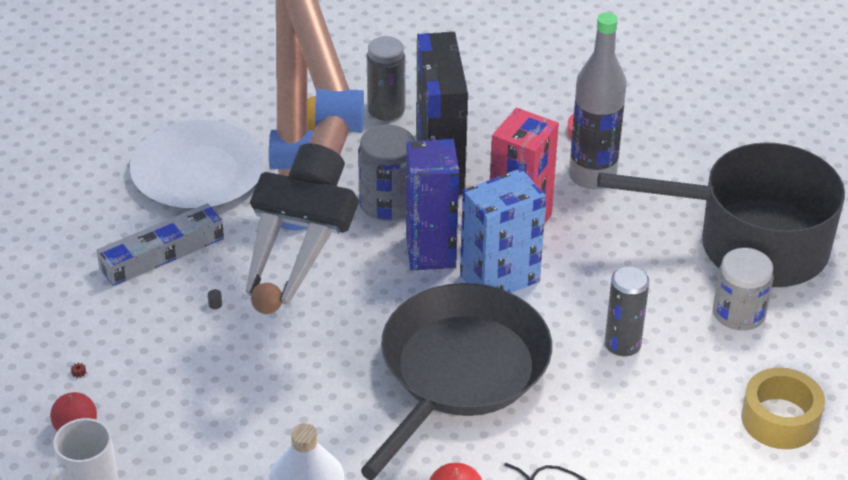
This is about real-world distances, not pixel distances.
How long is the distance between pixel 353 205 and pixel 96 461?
0.480 meters

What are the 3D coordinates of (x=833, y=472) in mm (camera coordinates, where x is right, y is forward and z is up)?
(548, 2469, -311)

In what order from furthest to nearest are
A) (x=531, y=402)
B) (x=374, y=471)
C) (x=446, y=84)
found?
1. (x=446, y=84)
2. (x=531, y=402)
3. (x=374, y=471)

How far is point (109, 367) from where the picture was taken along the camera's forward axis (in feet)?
8.521

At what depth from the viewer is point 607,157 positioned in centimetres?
284.4

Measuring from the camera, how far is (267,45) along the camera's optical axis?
10.333ft

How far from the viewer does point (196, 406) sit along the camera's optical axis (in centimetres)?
254.5

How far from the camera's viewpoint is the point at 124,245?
107.11 inches

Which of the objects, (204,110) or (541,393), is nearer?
(541,393)

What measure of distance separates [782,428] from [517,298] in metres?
0.422

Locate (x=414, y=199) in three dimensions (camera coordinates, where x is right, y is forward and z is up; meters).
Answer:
(-0.014, 2.649, 0.058)

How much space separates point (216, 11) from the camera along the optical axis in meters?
3.220

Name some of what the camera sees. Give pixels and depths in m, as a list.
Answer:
- box [442, 94]: 2.732 m
- pot [765, 201]: 2.861 m

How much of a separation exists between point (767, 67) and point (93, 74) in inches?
44.65

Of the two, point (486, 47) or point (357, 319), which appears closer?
point (357, 319)

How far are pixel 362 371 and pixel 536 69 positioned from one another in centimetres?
74.9

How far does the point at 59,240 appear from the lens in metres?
2.788

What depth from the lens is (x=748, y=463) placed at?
2479 mm
